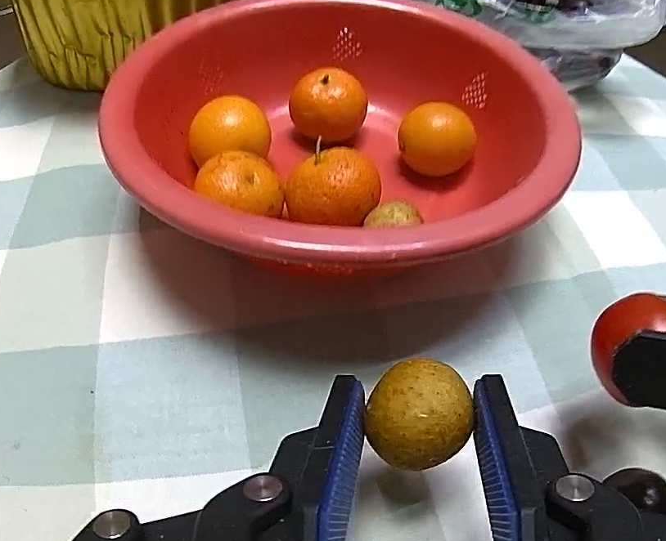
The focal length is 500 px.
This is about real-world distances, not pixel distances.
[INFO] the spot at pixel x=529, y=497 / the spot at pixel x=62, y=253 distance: 0.204 metres
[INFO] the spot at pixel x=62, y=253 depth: 0.202 metres
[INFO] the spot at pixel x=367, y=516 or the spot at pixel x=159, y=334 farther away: the spot at pixel x=159, y=334
